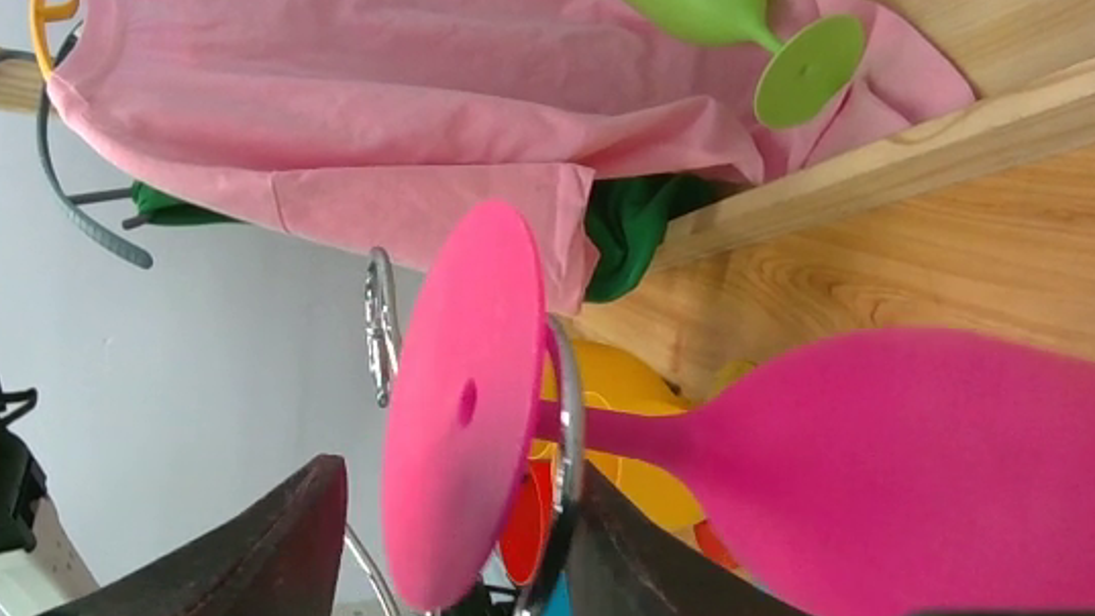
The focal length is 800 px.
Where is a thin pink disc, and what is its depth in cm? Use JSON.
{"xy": [461, 413], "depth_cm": 16.3}
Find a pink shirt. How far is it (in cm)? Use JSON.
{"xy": [325, 80], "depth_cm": 47.4}
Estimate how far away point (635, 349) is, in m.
0.733
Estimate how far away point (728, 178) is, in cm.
57.8
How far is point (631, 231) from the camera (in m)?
0.617
